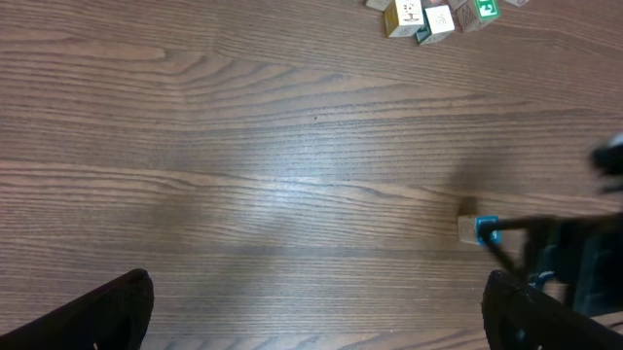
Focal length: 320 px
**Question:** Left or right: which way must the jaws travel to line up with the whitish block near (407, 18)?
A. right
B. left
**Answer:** A.

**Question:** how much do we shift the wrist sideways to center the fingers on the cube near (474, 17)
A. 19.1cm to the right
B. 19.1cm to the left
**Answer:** A.

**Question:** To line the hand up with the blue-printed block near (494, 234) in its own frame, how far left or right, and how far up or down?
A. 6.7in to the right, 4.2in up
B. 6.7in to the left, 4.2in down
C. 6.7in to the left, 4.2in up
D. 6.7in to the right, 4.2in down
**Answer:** D.

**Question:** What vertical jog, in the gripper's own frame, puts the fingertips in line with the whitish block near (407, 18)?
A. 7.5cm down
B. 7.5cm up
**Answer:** B.

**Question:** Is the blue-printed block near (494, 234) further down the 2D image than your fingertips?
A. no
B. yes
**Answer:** A.

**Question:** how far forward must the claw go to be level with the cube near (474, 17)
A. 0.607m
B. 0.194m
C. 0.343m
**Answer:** C.

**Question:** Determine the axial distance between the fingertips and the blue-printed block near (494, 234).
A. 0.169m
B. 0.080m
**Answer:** A.

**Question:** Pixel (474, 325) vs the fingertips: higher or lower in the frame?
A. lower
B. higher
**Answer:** A.

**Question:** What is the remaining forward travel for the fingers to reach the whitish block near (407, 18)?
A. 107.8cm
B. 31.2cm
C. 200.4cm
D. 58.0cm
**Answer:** B.

